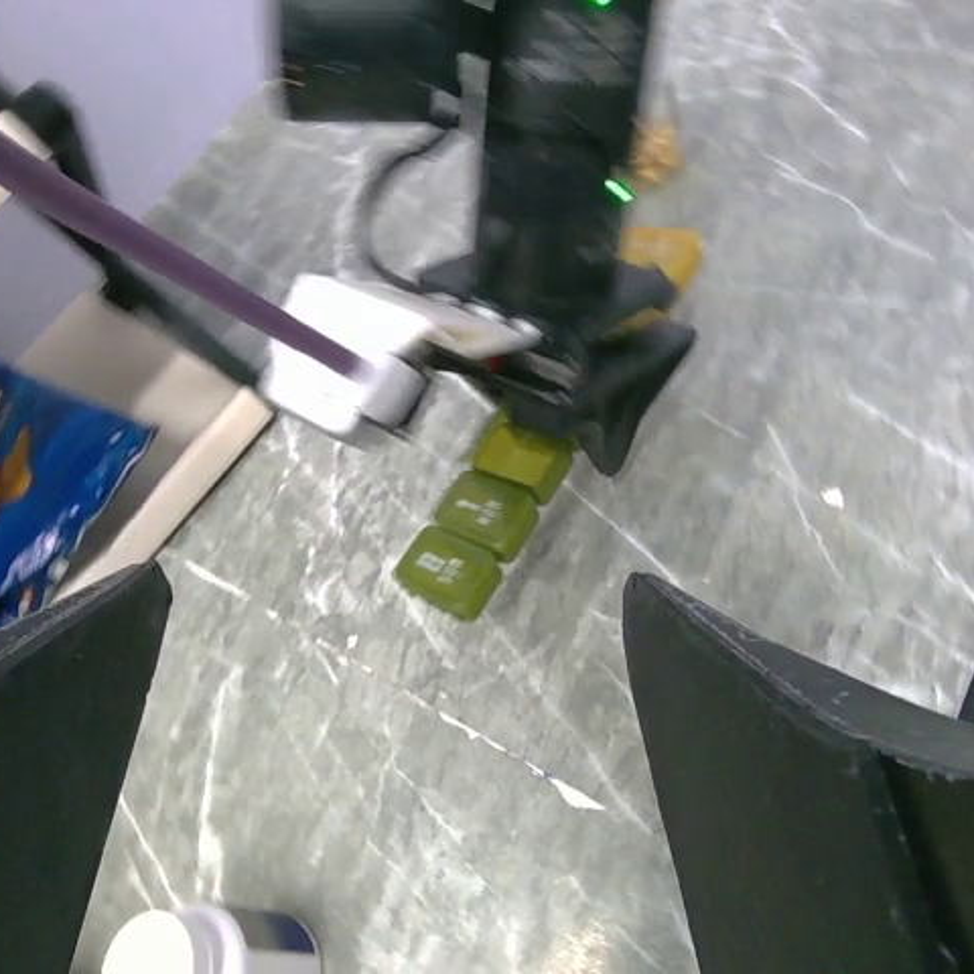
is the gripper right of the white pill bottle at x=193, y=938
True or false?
True
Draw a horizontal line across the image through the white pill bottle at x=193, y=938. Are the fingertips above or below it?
Above
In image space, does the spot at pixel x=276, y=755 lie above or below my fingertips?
Below
